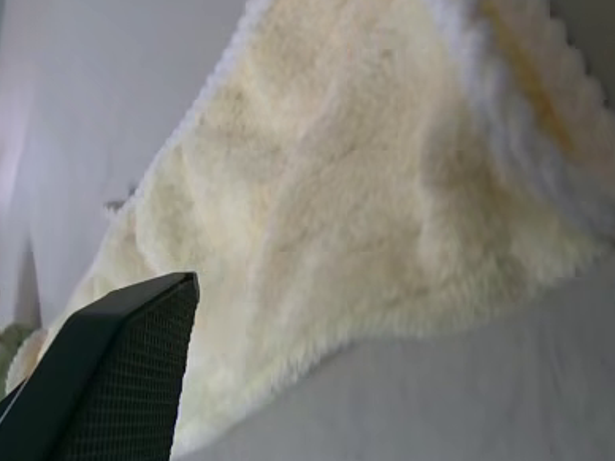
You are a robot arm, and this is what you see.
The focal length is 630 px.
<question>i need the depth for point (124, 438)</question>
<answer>About 7.2 centimetres.</answer>
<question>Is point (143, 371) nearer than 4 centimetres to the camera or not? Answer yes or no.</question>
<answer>No.</answer>
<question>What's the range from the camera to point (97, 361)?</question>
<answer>It's roughly 6.7 centimetres from the lens.</answer>
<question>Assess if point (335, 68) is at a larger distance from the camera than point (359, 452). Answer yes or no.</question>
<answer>No.</answer>
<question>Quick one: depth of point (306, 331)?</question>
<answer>About 14.0 centimetres from the camera.</answer>
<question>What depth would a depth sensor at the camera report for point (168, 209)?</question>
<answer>About 22.4 centimetres.</answer>
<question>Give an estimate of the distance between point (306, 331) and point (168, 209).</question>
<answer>Just about 10.2 centimetres.</answer>
